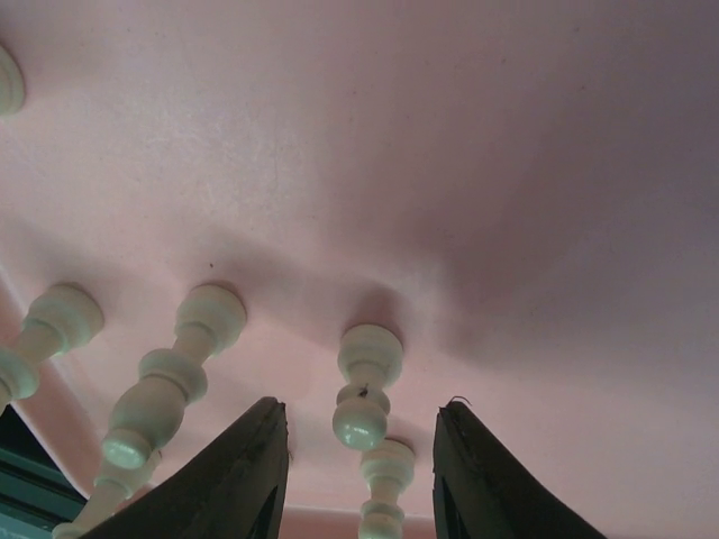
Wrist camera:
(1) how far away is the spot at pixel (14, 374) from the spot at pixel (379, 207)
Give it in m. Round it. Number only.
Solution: 0.09
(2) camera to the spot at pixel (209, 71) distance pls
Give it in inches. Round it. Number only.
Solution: 3
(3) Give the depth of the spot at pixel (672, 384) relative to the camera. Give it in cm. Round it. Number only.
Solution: 10
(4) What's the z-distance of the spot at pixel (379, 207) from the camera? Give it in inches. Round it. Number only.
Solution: 4
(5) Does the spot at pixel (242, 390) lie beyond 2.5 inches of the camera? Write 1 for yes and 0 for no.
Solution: 1
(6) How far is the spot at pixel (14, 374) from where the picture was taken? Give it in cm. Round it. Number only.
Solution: 10
